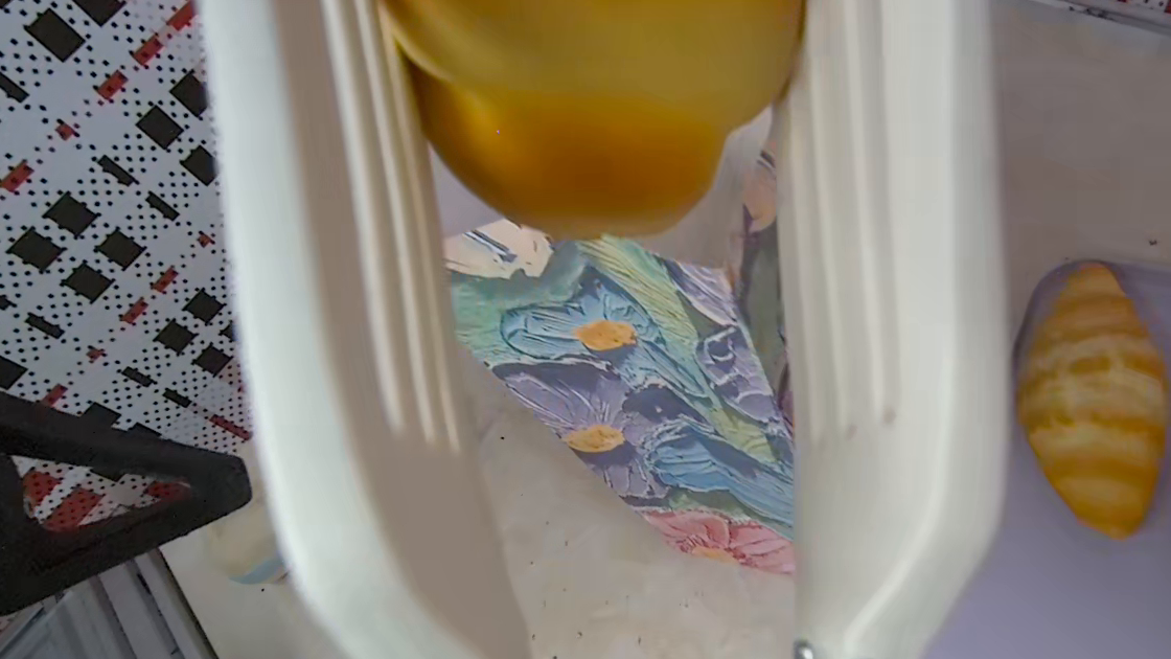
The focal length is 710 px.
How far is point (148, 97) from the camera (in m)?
0.473
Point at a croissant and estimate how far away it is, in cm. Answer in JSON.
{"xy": [1089, 378], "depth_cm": 34.5}
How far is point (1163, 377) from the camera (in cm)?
34.4
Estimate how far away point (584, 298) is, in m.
0.203
